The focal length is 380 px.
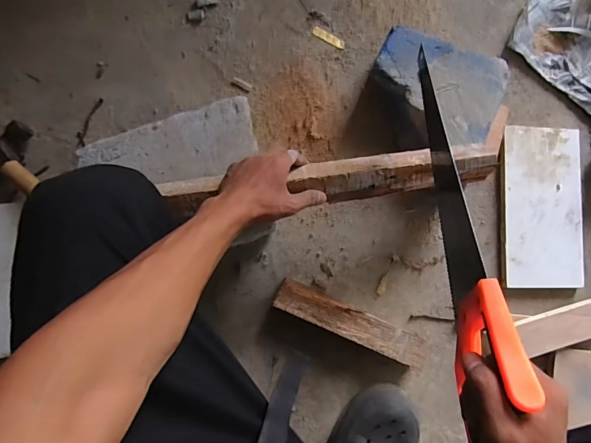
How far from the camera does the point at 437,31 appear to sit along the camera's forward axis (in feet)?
2.11

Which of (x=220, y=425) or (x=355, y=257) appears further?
(x=355, y=257)

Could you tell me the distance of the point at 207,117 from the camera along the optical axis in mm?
556

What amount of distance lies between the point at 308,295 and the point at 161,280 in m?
0.30

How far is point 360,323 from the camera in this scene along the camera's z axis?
0.56 meters

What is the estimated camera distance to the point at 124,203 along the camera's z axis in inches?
14.13

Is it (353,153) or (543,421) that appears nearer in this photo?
(543,421)

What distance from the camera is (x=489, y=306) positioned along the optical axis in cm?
29.0

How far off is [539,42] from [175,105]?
2.062 ft

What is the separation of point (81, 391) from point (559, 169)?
705mm

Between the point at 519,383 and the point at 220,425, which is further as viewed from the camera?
the point at 220,425

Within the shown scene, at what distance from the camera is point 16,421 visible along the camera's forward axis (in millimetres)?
202

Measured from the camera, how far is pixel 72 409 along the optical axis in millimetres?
221

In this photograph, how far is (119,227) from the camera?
34.7 cm

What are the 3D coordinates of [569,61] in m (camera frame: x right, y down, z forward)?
(0.486, -0.283, 0.630)

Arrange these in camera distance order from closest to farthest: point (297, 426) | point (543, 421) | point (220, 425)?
point (543, 421) < point (220, 425) < point (297, 426)

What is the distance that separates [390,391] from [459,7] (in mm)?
650

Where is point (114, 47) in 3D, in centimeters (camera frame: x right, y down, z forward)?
(-28.3, -27.5, 63.6)

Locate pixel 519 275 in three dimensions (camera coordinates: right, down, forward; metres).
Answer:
(0.373, 0.090, 0.602)

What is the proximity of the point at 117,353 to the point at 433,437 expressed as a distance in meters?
0.55

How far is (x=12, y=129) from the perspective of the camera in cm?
58.6

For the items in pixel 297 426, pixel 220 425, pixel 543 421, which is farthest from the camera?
pixel 297 426

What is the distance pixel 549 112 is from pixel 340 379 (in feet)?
1.91
